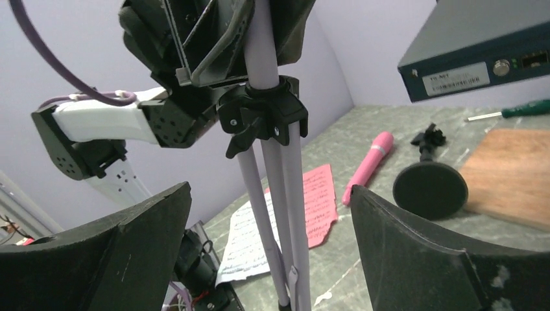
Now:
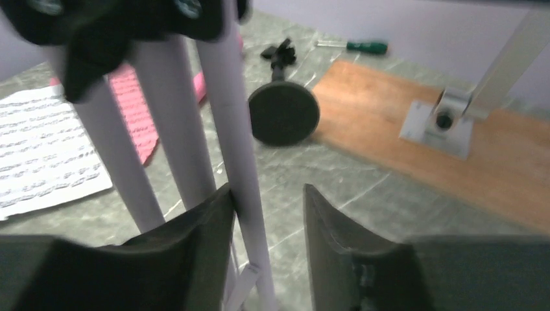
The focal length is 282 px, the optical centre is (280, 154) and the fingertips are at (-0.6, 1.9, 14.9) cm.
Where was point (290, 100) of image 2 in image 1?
[432, 176]
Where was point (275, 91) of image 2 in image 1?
[416, 171]
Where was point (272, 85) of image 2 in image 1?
[412, 167]
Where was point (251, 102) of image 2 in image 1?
[396, 184]
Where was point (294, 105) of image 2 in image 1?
[438, 181]
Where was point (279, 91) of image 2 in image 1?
[419, 170]
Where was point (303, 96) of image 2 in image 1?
[444, 171]
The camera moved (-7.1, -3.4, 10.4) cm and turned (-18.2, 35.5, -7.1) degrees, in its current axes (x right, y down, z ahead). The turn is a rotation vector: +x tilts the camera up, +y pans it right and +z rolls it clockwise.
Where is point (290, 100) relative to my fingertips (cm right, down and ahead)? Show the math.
Same point in image 1: (432, 176)
Lens distortion: small
Without the rotation = (432, 176) rotated by (18.2, -35.5, 7.1) degrees = (247, 92)
Disparity in x = 247 - 290 = -43 px
Pixels from centre = 247 - 280 = -33 px
Depth = (focal length * move right - pixels from centre * move ahead) / disparity = (282 * (-7.1) - (-33) * 10.4) / (-43) = (-2002.2 - (-343.2)) / (-43) = -1659 / (-43) = 38.6 cm
Right of the camera = (x - centre x) * depth / focal length = (290 - 280) * 38.6 / 282 = 1.4 cm
Down from the camera = (y - centre y) * depth / focal length = (100 - 154) * 38.6 / 282 = -7.4 cm
From the fingertips = (right, down, depth) - fingertips = (1.4, -7.4, 38.6) - (-0.6, 1.9, 14.9) = (2.0, -9.3, 23.7) cm
Between the fingers? no
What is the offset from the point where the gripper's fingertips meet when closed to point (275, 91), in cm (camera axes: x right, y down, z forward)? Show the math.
Same point in image 1: (416, 171)
Lens distortion: small
Without the rotation = (416, 171) rotated by (18.2, -35.5, 7.1) degrees = (234, 85)
Disparity in x = 234 - 275 = -41 px
Pixels from centre = 234 - 280 = -46 px
Depth = (focal length * move right - pixels from centre * move ahead) / disparity = (282 * (-7.1) - (-46) * 10.4) / (-41) = (-2002.2 - (-478.4)) / (-41) = -1523.8 / (-41) = 37.2 cm
Right of the camera ~ -0.5 cm
Down from the camera ~ -8.3 cm
From the fingertips = (right, down, depth) - fingertips = (-0.5, -8.3, 37.2) - (-0.6, 1.9, 14.9) = (0.1, -10.2, 22.3) cm
Between the fingers? no
